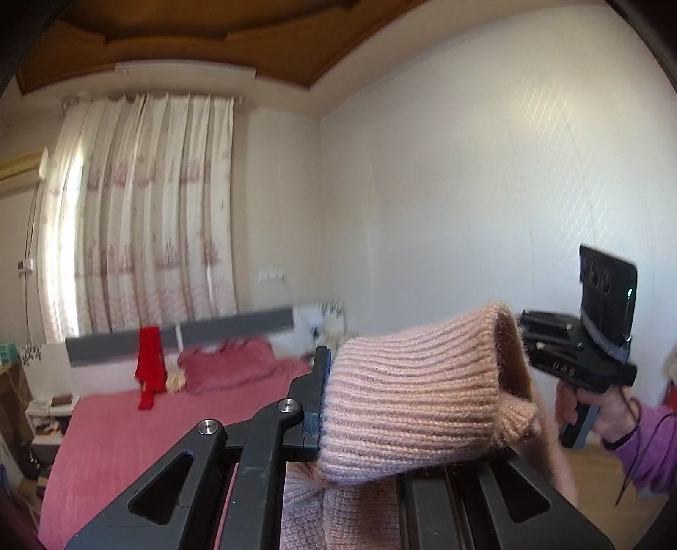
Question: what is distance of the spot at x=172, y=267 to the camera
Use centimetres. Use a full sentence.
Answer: The distance between the lens and the spot at x=172, y=267 is 158.5 centimetres.

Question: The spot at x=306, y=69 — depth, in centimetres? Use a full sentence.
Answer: The camera is separated from the spot at x=306, y=69 by 163.3 centimetres.

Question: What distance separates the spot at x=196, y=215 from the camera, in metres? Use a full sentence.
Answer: The z-distance from the camera to the spot at x=196, y=215 is 1.689 metres.

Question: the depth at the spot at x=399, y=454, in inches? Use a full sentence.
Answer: The distance between the lens and the spot at x=399, y=454 is 2.2 inches.

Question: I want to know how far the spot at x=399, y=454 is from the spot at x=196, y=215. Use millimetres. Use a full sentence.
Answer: The spot at x=399, y=454 and the spot at x=196, y=215 are 2038 millimetres apart.

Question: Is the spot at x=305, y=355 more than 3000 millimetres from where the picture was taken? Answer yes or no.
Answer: No

